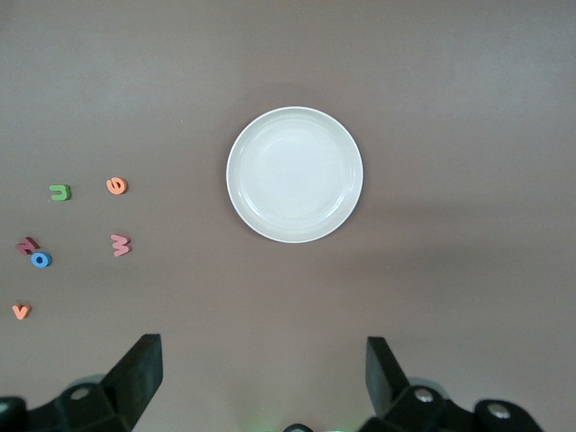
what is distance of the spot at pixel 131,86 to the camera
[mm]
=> About 493 mm.
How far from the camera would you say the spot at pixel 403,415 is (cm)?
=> About 9.6 cm.
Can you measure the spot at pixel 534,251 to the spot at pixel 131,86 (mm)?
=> About 677 mm.
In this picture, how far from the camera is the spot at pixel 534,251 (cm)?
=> About 56.9 cm.
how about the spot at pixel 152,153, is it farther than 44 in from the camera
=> No.
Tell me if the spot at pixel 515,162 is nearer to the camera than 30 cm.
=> No.
